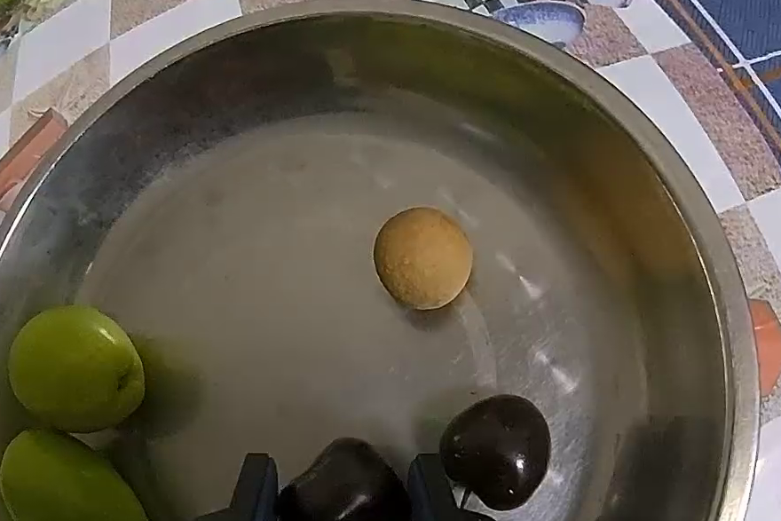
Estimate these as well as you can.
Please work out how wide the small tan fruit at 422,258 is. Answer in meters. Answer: 0.025 meters.
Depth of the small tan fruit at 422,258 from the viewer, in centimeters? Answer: 13.1 centimeters.
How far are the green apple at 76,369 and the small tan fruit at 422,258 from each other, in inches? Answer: 4.0 inches.
